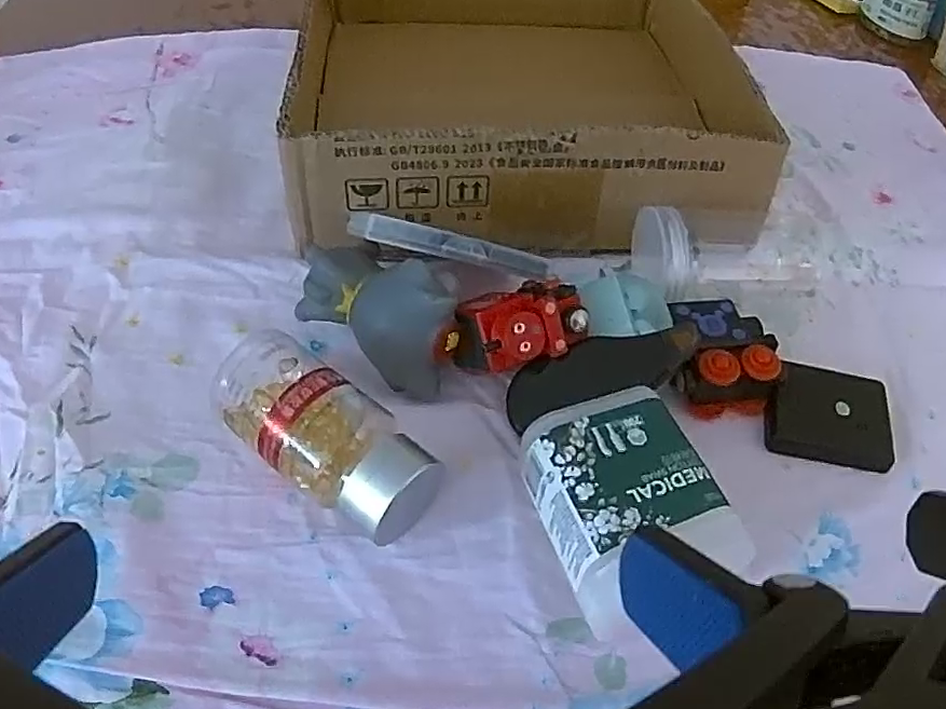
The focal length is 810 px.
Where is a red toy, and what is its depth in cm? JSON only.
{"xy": [539, 319], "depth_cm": 32.9}
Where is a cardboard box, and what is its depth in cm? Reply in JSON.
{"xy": [516, 95], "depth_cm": 49.5}
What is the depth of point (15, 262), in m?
0.422
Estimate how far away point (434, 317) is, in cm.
33.0
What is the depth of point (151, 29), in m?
0.605
